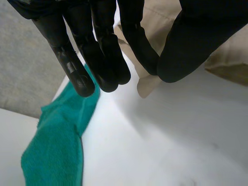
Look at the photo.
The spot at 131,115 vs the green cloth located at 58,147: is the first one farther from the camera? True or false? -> false
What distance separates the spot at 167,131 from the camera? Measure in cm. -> about 15.1 cm
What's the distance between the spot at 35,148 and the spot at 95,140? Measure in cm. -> about 13.0 cm
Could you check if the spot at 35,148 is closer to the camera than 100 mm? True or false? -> false
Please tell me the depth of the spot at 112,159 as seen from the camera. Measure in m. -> about 0.196 m
